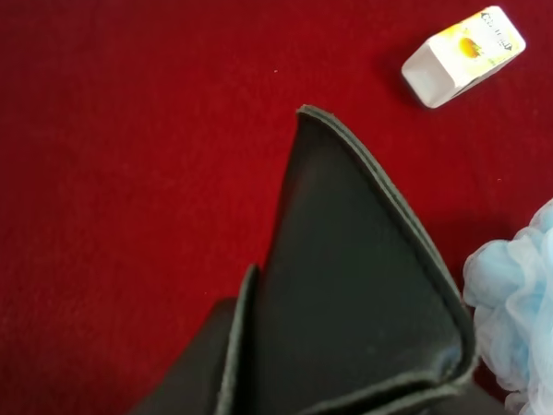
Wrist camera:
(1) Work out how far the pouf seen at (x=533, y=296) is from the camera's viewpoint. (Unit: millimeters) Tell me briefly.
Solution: From the lens, the pouf seen at (x=533, y=296) is about 331 mm away.
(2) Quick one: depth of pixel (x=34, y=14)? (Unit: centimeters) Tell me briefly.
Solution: The distance from the camera to pixel (x=34, y=14) is 35.2 cm.
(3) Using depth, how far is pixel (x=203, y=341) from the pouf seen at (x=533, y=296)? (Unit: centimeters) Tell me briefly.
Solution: Pixel (x=203, y=341) and the pouf seen at (x=533, y=296) sit about 28.7 cm from each other.
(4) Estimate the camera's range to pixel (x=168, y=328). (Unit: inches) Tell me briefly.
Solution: The camera sees pixel (x=168, y=328) at a depth of 12.4 in.
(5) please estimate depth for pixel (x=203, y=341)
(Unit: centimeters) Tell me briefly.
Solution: Along the camera's viewing axis, pixel (x=203, y=341) is 9.6 cm out.
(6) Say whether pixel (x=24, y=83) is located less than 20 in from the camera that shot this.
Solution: yep
